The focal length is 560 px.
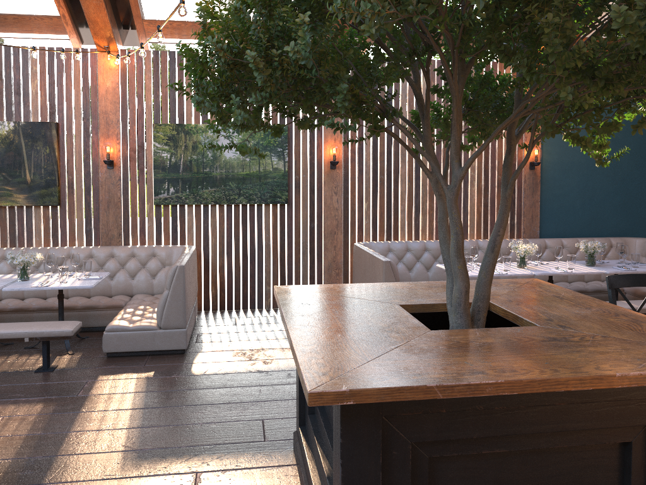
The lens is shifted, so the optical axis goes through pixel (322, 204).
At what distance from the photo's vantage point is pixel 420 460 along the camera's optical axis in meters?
2.05

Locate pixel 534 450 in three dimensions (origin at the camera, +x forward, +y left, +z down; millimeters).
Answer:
(2164, -820, 952)

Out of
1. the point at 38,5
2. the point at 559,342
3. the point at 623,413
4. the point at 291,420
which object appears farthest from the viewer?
the point at 38,5

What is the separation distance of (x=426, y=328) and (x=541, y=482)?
73 cm

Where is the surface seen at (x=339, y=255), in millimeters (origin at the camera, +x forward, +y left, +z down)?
(7264, -218, 658)

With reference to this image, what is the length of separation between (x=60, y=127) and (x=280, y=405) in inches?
178

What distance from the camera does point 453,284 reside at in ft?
9.18

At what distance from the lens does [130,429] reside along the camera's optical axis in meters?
3.72

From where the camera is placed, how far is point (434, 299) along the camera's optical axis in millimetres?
3127

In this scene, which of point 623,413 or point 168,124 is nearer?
point 623,413

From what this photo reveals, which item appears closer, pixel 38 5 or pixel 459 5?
pixel 459 5

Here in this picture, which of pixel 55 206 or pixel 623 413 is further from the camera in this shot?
pixel 55 206

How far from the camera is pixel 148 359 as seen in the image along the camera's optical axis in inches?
204

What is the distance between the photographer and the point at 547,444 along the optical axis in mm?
2128

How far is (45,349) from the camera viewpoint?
4863 millimetres

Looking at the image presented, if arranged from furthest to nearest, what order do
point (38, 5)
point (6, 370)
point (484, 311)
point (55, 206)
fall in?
1. point (55, 206)
2. point (38, 5)
3. point (6, 370)
4. point (484, 311)

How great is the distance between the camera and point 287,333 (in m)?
2.52

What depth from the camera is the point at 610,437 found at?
7.11ft

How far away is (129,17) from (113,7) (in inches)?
8.2

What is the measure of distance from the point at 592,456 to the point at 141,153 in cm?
591

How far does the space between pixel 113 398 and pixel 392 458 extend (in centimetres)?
296

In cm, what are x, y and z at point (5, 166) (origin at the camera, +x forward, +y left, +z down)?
(655, 373, -45)

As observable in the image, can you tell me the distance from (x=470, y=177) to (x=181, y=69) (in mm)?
5395
